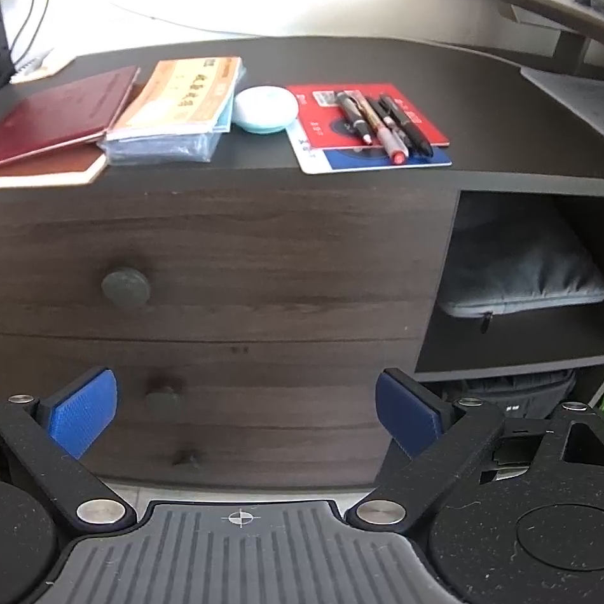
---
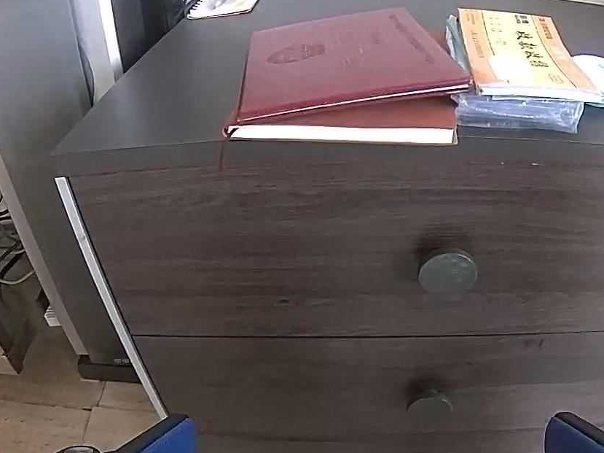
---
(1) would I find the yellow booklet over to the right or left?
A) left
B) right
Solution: B
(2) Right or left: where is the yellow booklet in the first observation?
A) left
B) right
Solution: A
